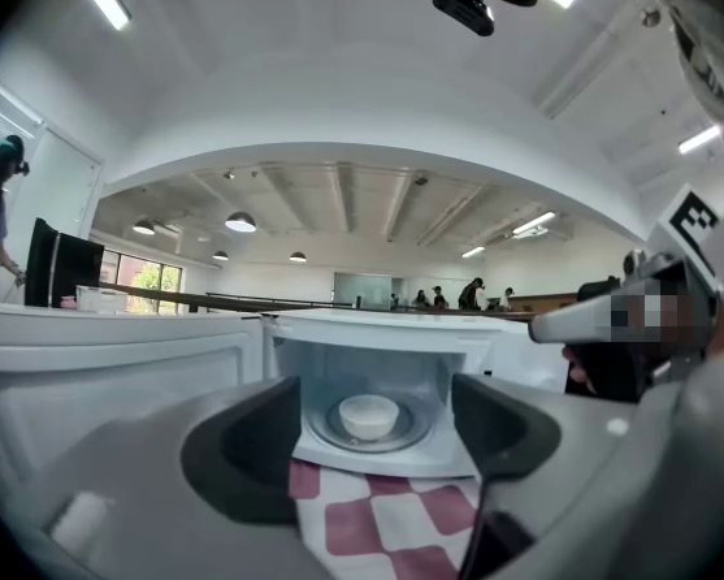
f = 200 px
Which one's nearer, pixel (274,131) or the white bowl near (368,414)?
white bowl near (368,414)
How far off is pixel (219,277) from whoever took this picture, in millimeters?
5366
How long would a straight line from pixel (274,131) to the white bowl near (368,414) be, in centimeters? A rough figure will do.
178
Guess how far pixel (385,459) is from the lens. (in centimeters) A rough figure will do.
25
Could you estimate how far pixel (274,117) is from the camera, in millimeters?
1187
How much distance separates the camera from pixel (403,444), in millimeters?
270
